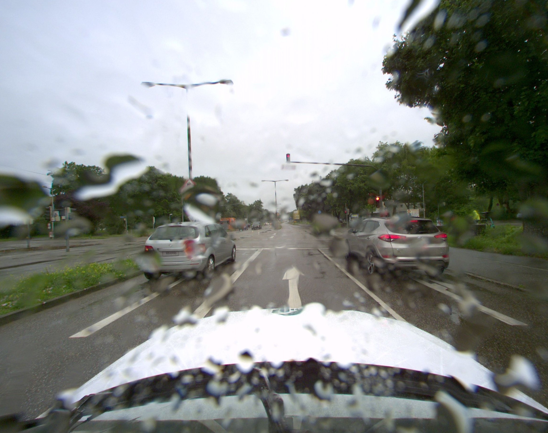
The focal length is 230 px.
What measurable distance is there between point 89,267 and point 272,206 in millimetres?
41016

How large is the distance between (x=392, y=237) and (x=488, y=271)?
3135 mm

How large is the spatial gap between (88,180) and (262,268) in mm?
80266

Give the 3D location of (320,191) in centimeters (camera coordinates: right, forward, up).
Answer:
(1059, 5087, 537)

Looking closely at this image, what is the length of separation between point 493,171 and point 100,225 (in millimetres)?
56780

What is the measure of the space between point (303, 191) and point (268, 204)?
26524 millimetres

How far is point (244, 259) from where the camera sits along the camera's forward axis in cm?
959

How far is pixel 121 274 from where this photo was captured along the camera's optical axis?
6.85 m

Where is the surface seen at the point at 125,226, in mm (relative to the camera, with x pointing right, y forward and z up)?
(-28845, 47031, -1936)

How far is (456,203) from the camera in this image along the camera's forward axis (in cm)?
3628

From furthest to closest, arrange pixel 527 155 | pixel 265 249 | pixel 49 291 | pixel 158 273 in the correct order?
pixel 265 249 > pixel 527 155 > pixel 158 273 > pixel 49 291

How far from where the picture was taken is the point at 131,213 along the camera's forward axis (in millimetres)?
59426

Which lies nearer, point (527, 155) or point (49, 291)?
point (49, 291)

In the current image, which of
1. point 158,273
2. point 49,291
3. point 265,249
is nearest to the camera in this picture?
point 49,291

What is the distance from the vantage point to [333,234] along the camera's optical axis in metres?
24.4

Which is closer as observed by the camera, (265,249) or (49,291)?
(49,291)

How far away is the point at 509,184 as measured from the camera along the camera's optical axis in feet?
26.7

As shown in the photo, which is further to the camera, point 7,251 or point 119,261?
point 7,251

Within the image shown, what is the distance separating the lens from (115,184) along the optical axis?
238ft

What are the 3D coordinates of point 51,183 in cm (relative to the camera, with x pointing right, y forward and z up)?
(-5800, 6451, 853)

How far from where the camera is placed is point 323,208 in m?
57.2

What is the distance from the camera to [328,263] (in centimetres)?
821

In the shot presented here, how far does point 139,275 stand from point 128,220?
158 ft
